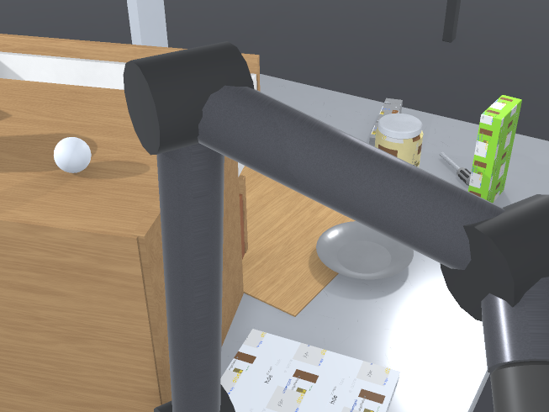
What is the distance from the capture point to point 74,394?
775mm

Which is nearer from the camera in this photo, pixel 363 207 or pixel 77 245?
pixel 363 207

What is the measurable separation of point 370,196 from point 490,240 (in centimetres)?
7.6

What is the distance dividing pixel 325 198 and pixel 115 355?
0.381 m

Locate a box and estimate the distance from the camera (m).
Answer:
[494,148], 1.158 m

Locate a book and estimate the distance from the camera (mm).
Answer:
(304, 382), 892 mm

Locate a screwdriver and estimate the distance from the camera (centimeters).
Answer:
(459, 170), 132.3 centimeters

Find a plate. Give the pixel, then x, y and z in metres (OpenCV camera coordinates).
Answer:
(361, 252), at (0.143, 0.076, 1.126)

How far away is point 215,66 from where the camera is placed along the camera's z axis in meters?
0.447

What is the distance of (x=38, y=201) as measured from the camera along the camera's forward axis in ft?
2.235

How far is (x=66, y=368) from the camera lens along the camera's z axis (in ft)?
2.469

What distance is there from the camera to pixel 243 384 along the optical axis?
2.921 ft

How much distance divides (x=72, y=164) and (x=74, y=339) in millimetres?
182

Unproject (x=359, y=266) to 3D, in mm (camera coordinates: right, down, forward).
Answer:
(135, 95, 1097)

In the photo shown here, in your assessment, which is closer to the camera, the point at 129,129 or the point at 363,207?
the point at 363,207

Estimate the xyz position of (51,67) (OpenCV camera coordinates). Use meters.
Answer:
(-0.357, -0.222, 1.116)

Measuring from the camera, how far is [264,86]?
5.599 ft

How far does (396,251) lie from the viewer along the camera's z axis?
1119 mm

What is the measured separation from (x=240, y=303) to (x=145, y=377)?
0.319m

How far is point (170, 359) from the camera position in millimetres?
635

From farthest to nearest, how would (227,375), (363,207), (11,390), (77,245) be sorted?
(227,375)
(11,390)
(77,245)
(363,207)
